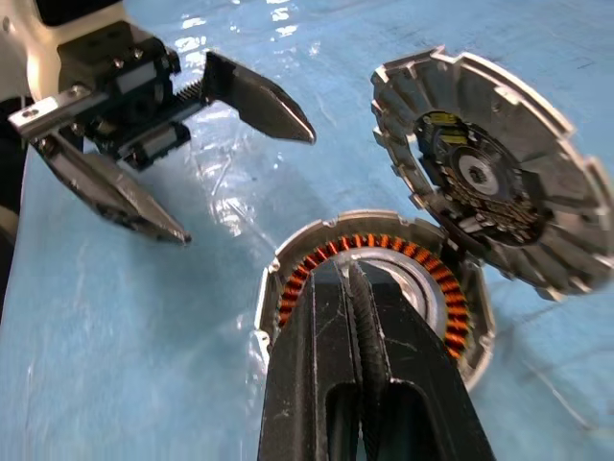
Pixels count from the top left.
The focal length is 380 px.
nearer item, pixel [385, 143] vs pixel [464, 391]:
Pixel [464, 391].
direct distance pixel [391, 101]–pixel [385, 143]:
2.2 centimeters.
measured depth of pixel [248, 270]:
20.8 centimeters.
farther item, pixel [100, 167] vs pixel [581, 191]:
Pixel [100, 167].
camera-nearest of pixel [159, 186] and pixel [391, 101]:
Pixel [391, 101].
